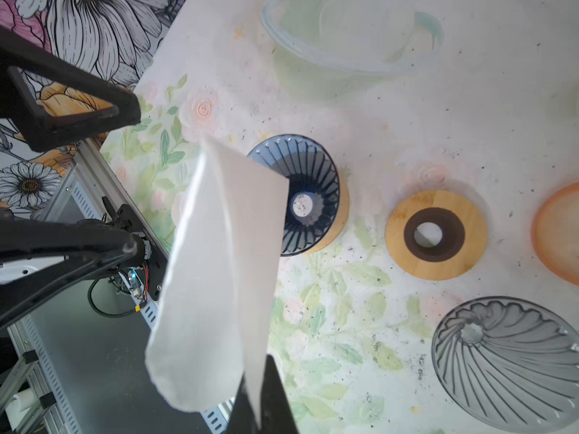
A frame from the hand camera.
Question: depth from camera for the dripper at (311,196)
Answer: 268 mm

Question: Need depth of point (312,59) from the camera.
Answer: 392 mm

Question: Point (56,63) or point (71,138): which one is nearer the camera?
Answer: point (56,63)

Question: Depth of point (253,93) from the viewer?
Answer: 417 mm

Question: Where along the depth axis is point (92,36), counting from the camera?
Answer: 440 mm

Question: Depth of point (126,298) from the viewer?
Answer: 466 mm

